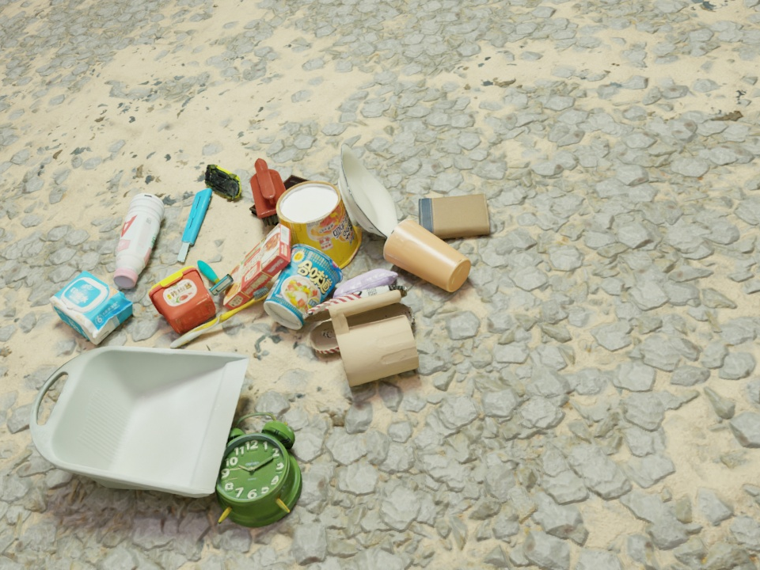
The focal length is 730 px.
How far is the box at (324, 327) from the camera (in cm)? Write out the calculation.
Edge pixels: (316, 353), (399, 284)
Real size parallel to the image plane ≈ 16.1 cm
Size in pixels = √((399 − 316)² + (353 − 284)²) = 108 px
Distance = focal length × real size / size in pixels = 730 × 16.1 / 108 = 108.8 cm
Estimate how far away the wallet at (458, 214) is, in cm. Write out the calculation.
Edge pixels: (419, 220), (489, 215)
Real size parallel to the image plane ≈ 11.7 cm
Size in pixels = √((489 − 419)² + (220 − 215)²) = 70 px
Distance = focal length × real size / size in pixels = 730 × 11.7 / 70 = 122.0 cm
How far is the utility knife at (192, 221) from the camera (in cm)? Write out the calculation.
Edge pixels: (206, 188), (181, 263)
Real size parallel to the image plane ≈ 14.9 cm
Size in pixels = √((206 − 181)² + (263 − 188)²) = 79 px
Distance = focal length × real size / size in pixels = 730 × 14.9 / 79 = 137.7 cm
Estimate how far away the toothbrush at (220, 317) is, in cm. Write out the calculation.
Edge pixels: (170, 348), (268, 293)
Real size parallel to the image plane ≈ 18.0 cm
Size in pixels = √((268 − 170)² + (348 − 293)²) = 112 px
Distance = focal length × real size / size in pixels = 730 × 18.0 / 112 = 117.3 cm
